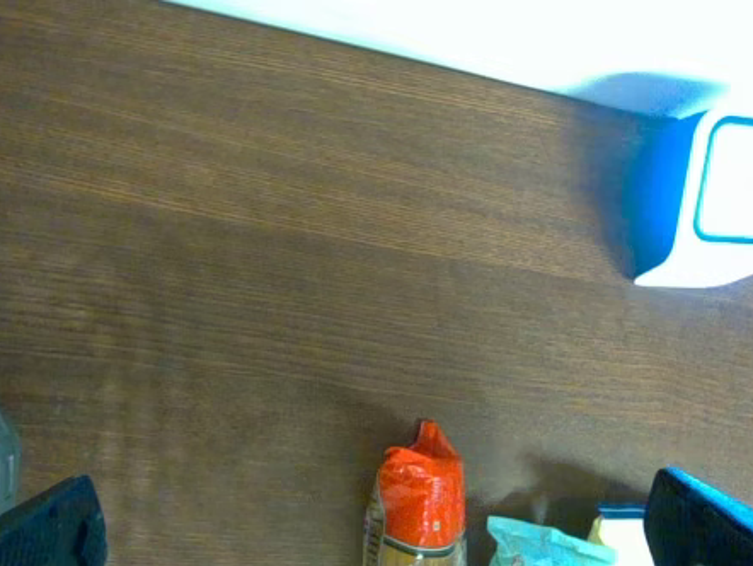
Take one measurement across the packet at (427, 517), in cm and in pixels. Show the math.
Real size ≈ 6.3 cm
Endpoints: (365, 517), (464, 517)
Size in pixels = 464 - 365 = 99 px
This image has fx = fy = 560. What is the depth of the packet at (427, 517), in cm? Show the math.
Depth = focal length × real size / size in pixels = 560 × 6.3 / 99 = 35.6 cm
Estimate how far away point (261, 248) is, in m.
0.39
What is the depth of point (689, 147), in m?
0.38
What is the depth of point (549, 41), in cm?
40.1
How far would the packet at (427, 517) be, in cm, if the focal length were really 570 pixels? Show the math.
Depth = focal length × real size / size in pixels = 570 × 6.3 / 99 = 36.3 cm
